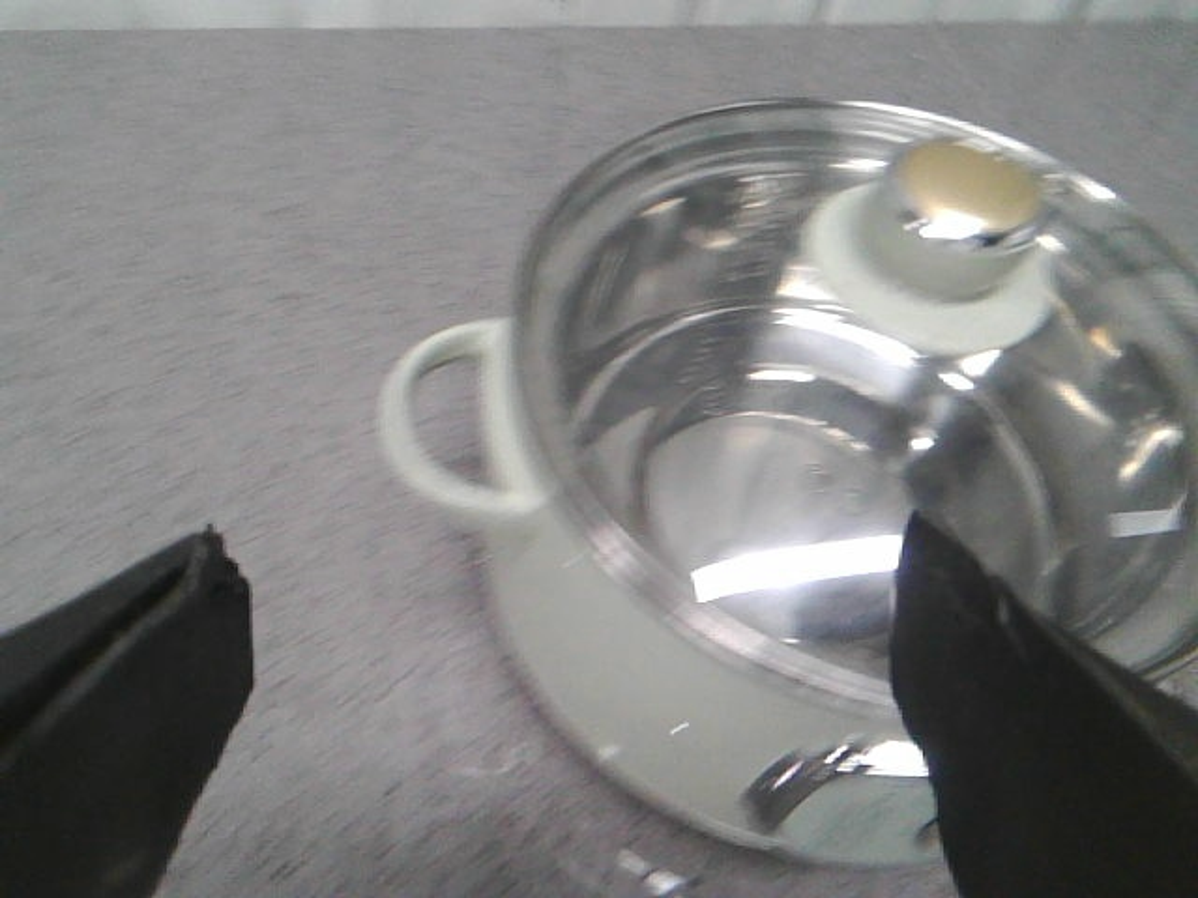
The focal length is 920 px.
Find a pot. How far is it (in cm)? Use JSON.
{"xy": [805, 322], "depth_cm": 38.9}
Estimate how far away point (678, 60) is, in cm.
63.5
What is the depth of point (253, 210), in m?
0.502
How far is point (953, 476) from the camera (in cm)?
37.0
